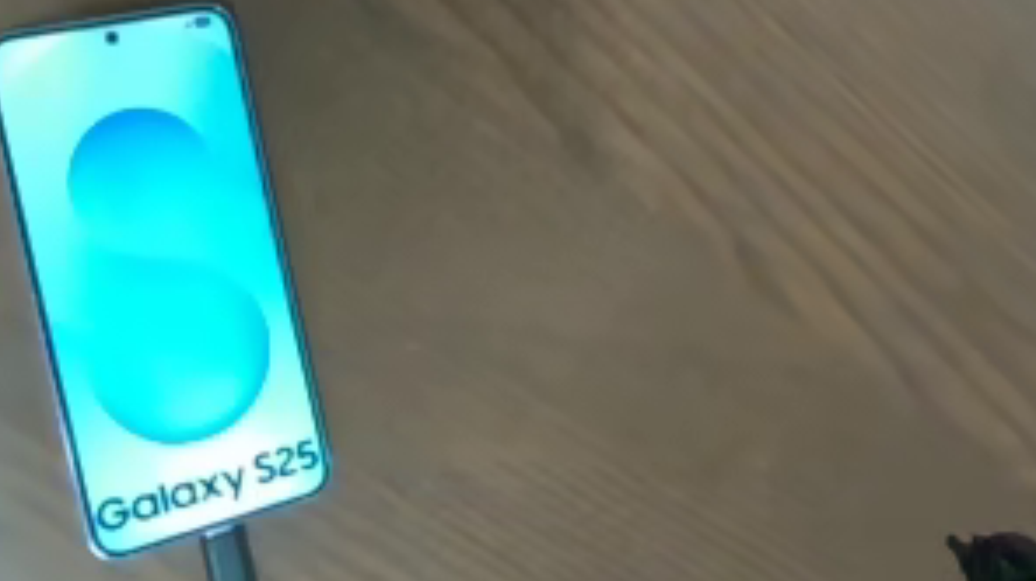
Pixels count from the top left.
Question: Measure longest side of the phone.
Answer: Approximately 14.4 centimetres.

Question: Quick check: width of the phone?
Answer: Approximately 6.6 centimetres.

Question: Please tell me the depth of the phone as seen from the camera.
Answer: Approximately 31.3 centimetres.

